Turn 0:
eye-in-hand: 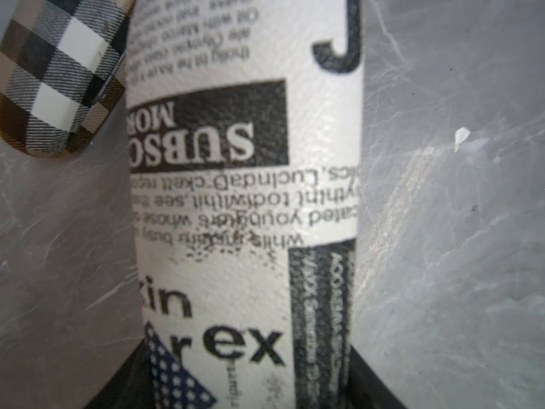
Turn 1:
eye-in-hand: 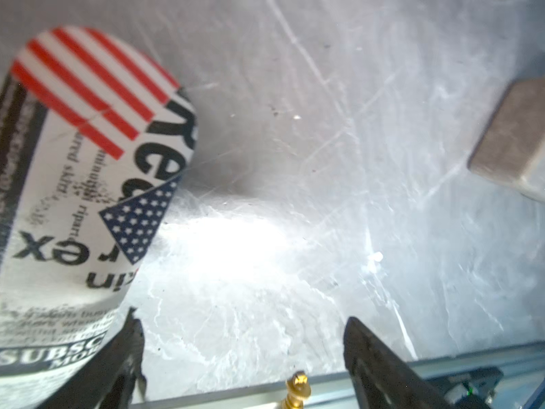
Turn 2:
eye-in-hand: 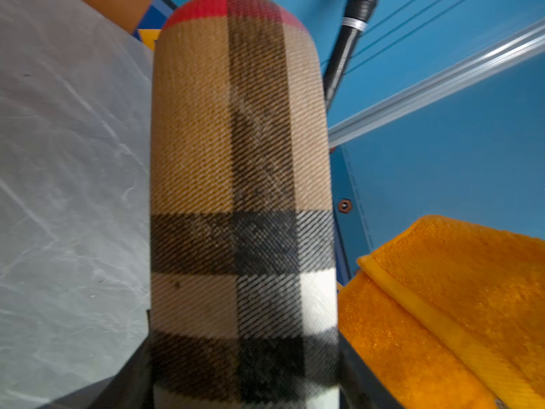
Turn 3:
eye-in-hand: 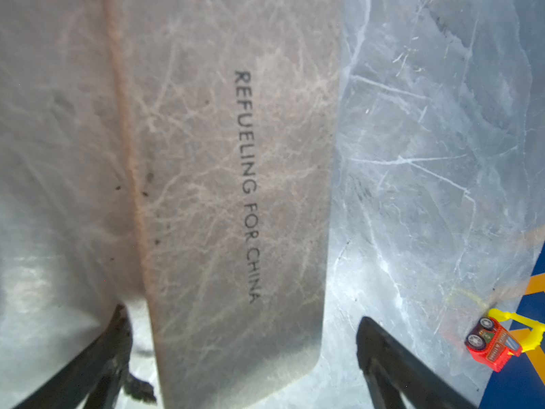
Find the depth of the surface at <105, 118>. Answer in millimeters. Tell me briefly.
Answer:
Close to 73 millimeters.
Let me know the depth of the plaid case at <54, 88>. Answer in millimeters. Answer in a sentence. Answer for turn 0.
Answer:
I'd say 100 millimeters.
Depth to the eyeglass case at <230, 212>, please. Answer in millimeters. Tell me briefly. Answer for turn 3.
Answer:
Close to 70 millimeters.
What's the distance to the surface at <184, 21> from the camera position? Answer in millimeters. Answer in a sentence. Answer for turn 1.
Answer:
The depth is 93 millimeters.
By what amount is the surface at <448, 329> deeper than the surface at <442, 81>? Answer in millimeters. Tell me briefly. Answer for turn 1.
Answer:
Around 129 millimeters deeper.
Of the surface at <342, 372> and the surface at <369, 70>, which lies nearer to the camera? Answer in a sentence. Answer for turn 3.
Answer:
The surface at <369, 70> is nearer the lens.
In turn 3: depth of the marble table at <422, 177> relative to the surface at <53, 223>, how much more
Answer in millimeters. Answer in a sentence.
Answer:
It's 100 millimeters farther away.
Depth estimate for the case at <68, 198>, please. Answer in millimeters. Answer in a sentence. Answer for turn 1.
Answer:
The camera is 74 millimeters from the case at <68, 198>.
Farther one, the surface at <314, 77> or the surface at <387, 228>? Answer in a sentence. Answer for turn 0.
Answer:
The surface at <387, 228> is deeper.
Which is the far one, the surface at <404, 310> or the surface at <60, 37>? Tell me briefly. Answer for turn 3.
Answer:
Farther: the surface at <404, 310>
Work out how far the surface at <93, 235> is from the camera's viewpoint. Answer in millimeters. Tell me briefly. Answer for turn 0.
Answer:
139 millimeters, roughly.
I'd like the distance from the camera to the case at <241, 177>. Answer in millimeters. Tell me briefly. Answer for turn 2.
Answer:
Maybe 64 millimeters.
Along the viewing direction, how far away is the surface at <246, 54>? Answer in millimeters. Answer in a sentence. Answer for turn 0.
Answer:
The surface at <246, 54> sits about 47 millimeters away.
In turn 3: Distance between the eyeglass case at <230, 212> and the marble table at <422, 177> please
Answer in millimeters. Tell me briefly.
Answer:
About 155 millimeters apart.
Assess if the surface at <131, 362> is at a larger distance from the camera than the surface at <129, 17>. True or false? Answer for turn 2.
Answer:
False.
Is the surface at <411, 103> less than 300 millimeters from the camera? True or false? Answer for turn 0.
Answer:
True.
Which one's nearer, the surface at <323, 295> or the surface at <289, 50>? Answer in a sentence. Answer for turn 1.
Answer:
The surface at <289, 50> is closest.
